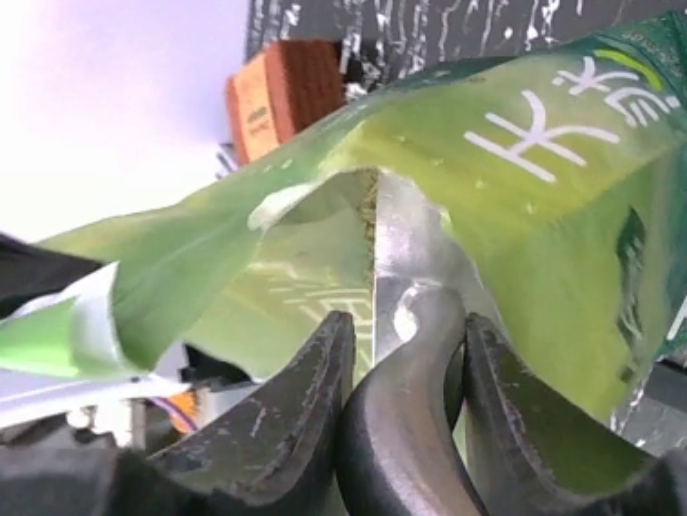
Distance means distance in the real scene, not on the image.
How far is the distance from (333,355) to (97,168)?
79.4cm

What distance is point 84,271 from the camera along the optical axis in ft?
0.716

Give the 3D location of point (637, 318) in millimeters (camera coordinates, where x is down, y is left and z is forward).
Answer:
(15, -73, 171)

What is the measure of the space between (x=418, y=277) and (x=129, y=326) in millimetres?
70

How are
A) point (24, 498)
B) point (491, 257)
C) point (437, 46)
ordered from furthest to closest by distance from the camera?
point (437, 46)
point (491, 257)
point (24, 498)

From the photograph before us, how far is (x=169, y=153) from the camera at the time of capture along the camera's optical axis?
87.6 cm

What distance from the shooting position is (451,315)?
0.137 meters

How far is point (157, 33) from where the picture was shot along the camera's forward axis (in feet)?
2.574

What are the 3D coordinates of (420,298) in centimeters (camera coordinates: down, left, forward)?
(0.8, -1.6, 14.7)

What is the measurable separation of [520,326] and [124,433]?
0.820 meters

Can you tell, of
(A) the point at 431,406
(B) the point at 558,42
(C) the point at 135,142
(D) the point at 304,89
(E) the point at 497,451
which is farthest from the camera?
(C) the point at 135,142

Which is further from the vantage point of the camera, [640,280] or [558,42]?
[558,42]

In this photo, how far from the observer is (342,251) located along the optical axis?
21.5 centimetres

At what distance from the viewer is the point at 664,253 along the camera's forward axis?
0.177m

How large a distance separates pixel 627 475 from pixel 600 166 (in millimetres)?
107

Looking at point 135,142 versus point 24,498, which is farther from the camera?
point 135,142

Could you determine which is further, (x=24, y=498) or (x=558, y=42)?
(x=558, y=42)

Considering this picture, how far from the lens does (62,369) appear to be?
0.170 metres

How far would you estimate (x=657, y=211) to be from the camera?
6.74 inches

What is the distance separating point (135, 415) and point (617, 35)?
2.670 ft

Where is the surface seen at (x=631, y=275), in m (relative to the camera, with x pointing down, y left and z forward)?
(0.004, -0.070, 0.167)

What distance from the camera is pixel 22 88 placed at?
0.762m
